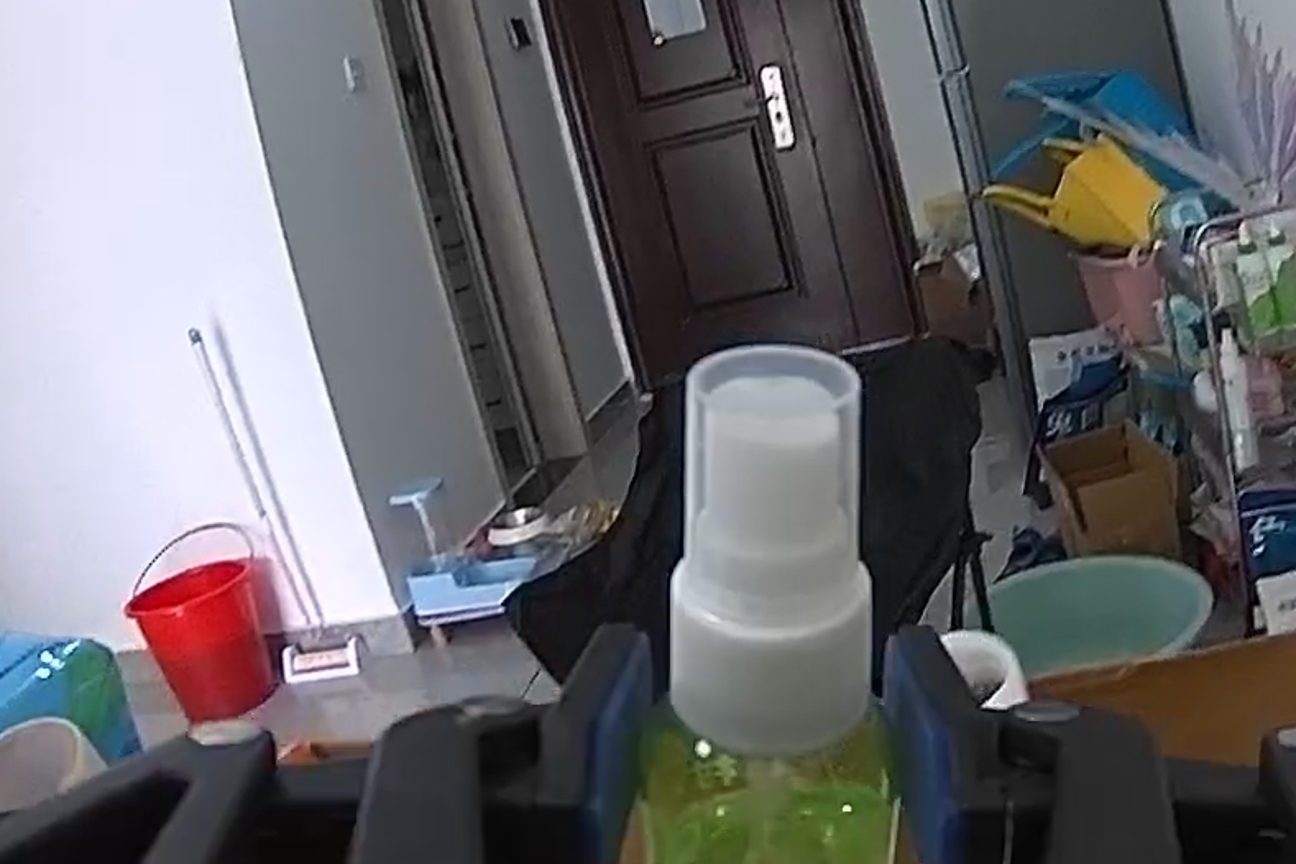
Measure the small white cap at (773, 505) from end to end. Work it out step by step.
Actual size ~ 4.0 cm
Endpoints: (769, 755), (776, 347)
Size in the image = sqrt((776 - 769)**2 + (755 - 347)**2) = 408 px
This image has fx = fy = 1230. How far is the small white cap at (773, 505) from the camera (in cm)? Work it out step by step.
Depth = focal length * actual size / size in the image = 1230 * 4.0 / 408 = 12.1 cm
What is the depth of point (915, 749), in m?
0.109
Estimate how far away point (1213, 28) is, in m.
2.288
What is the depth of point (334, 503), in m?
2.621
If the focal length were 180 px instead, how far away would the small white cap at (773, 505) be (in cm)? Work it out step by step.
Depth = focal length * actual size / size in the image = 180 * 4.0 / 408 = 1.8 cm
